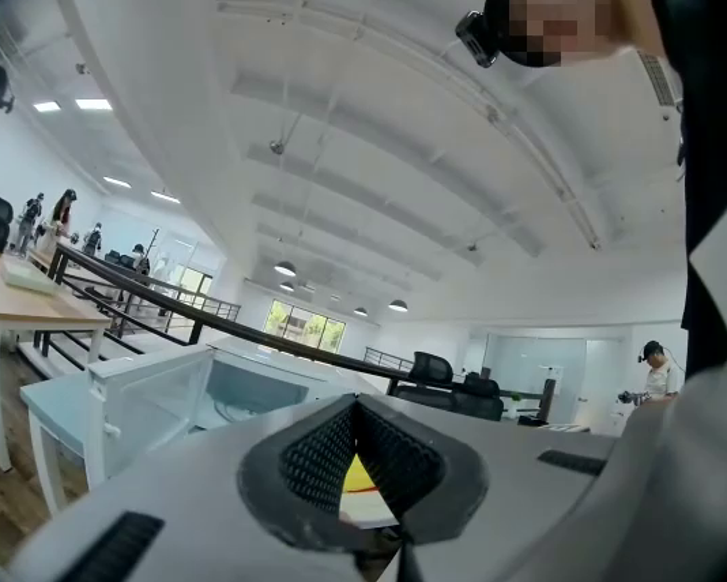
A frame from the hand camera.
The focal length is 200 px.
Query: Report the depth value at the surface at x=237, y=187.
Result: 3.70 metres
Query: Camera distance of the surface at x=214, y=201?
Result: 3.27 metres
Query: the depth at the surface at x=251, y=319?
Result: 5.65 metres
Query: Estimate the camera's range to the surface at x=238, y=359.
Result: 0.47 metres
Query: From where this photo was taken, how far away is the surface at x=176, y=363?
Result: 0.29 metres
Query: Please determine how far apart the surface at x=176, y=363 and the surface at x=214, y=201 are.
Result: 4.33 metres
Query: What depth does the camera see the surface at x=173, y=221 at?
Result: 3.97 metres
